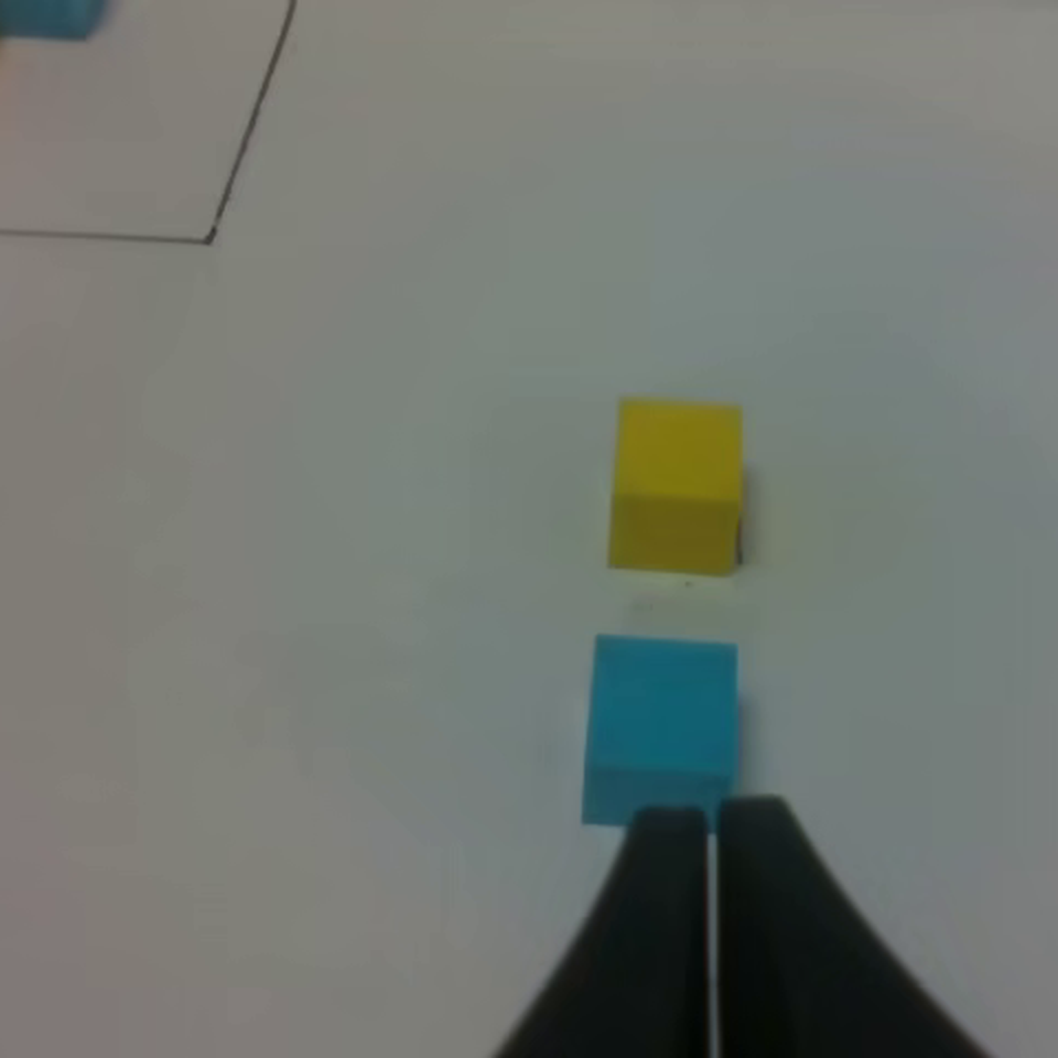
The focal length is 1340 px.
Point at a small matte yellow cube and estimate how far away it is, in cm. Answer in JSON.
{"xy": [677, 505], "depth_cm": 40.6}
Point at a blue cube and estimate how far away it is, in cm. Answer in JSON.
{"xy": [662, 728], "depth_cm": 35.5}
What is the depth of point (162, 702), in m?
0.39
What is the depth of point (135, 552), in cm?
42.5
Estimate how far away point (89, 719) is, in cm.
38.8
